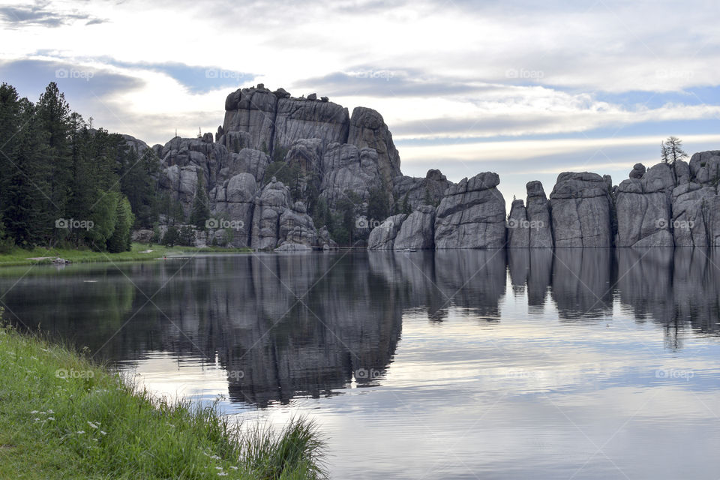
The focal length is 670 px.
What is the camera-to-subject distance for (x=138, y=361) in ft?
76.5

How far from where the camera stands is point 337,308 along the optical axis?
128 ft

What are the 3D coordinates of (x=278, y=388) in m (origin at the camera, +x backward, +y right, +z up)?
(-19.44, -2.36, -4.29)

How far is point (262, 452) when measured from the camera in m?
12.1

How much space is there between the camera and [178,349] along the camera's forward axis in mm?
25625

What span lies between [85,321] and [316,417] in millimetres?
20712

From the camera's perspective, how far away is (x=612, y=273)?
69.9 meters

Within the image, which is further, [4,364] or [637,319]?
[637,319]

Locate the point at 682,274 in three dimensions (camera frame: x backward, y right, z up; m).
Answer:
(-66.56, 32.01, -3.38)

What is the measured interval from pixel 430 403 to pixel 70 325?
20373 mm

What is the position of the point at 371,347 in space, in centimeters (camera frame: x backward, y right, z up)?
(-2620, 45, -420)

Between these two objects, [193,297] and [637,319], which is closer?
[637,319]

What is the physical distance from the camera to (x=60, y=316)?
3456 cm

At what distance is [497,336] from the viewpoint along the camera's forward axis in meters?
29.0

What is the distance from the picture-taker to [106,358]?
23.6 metres

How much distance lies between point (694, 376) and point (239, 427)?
1446cm

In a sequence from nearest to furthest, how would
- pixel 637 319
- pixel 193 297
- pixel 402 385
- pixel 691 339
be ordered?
pixel 402 385
pixel 691 339
pixel 637 319
pixel 193 297

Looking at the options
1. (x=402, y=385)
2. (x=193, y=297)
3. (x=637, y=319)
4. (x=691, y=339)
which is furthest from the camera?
(x=193, y=297)

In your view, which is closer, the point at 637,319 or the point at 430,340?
the point at 430,340

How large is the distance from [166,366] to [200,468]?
511 inches

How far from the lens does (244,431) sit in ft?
47.8

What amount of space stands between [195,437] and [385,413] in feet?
20.4

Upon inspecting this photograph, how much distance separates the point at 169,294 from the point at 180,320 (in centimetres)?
1415
